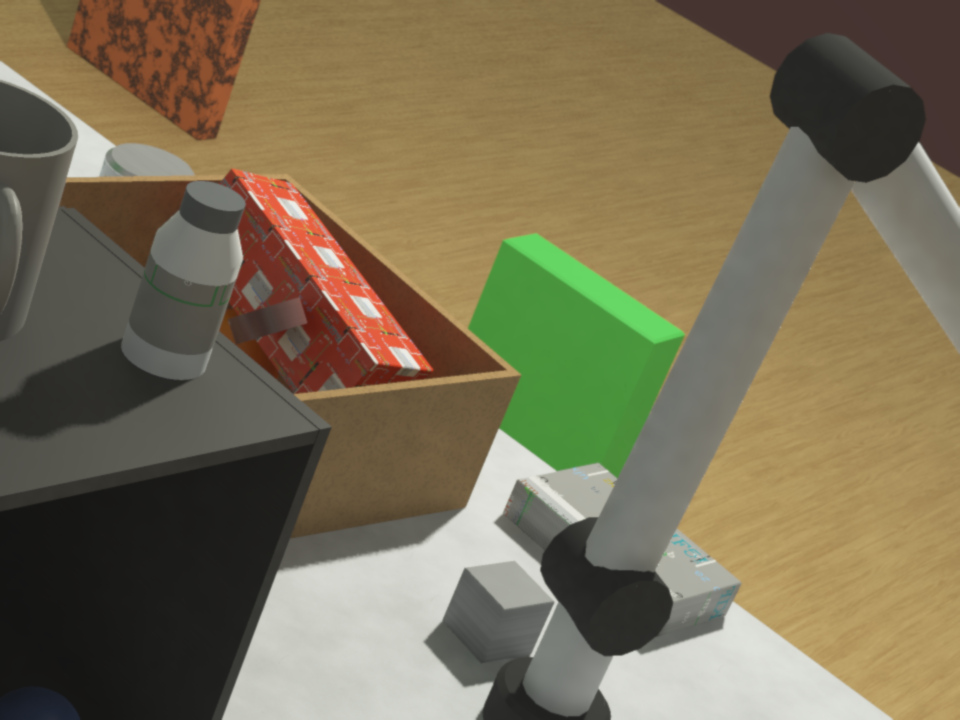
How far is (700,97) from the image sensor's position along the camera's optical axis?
5.776 meters

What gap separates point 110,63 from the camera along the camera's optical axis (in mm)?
4366

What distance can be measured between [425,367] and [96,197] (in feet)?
0.926

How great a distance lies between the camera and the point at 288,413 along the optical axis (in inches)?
40.98

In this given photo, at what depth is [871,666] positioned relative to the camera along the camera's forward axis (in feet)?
10.995

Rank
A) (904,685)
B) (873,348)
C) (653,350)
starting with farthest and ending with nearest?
1. (873,348)
2. (904,685)
3. (653,350)

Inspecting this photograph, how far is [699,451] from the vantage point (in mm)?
1209

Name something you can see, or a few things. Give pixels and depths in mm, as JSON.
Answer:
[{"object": "block", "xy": [498, 611], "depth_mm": 1357}]

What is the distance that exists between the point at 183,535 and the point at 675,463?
0.295 meters

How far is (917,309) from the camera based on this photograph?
4897 mm

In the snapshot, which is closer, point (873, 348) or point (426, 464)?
point (426, 464)

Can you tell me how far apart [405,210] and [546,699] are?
3.083m

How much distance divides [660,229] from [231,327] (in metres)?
3.376

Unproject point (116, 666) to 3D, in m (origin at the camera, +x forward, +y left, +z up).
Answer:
(1.169, 0.208, -0.175)

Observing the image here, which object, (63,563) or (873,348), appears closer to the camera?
(63,563)

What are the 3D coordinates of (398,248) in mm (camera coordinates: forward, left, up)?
(4137, 165, 226)

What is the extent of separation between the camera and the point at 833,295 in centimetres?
477.9

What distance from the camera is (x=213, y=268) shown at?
100.3cm
